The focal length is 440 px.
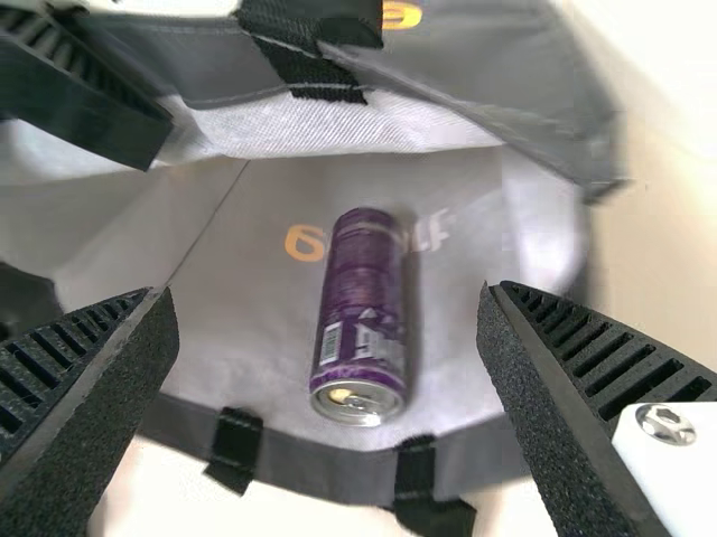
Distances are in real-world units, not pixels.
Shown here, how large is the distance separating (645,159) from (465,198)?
15.9 centimetres

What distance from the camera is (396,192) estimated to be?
420mm

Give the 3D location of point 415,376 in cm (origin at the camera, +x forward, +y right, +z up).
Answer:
(28.6, 3.6, -7.1)

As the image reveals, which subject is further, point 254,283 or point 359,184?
point 359,184

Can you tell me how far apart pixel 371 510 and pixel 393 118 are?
0.255 meters

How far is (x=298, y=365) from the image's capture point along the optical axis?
0.301 m

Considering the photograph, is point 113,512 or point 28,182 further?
point 113,512

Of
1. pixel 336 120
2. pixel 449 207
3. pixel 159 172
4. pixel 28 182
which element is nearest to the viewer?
pixel 336 120

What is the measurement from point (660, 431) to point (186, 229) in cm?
31.4

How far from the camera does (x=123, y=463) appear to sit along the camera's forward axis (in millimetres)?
357

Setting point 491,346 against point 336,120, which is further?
point 336,120

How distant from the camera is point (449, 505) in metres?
0.271

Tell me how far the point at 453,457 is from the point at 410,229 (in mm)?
211

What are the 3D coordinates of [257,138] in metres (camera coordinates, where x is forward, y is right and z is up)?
(0.169, -0.039, 0.050)

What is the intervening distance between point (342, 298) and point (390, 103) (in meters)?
0.174

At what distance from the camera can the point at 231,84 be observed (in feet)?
0.495

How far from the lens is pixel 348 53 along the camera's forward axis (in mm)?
127

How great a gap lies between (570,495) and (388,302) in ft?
0.783

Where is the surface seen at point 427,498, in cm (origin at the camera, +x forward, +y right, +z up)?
(23.2, 3.6, -12.2)

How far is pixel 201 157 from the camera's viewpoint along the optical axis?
0.600ft

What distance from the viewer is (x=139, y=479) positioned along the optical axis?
13.63 inches

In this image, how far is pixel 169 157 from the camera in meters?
0.179

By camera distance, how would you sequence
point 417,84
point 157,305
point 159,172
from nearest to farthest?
point 157,305 < point 417,84 < point 159,172
